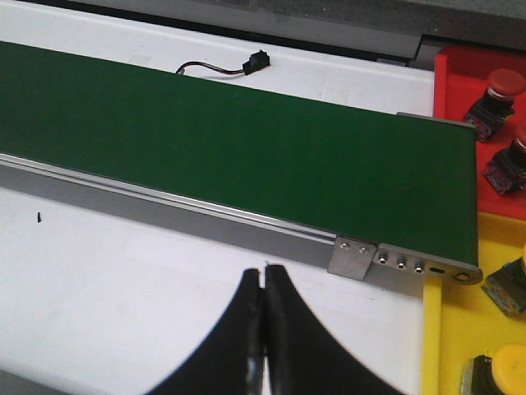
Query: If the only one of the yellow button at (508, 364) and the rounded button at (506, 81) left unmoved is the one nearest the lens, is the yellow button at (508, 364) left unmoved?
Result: yes
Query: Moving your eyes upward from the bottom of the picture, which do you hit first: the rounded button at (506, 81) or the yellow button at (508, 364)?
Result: the yellow button
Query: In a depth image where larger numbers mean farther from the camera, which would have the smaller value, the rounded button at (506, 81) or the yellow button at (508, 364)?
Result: the yellow button
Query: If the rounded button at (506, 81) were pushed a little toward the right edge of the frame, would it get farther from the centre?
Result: yes
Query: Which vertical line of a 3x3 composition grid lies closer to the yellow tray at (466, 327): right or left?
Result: right
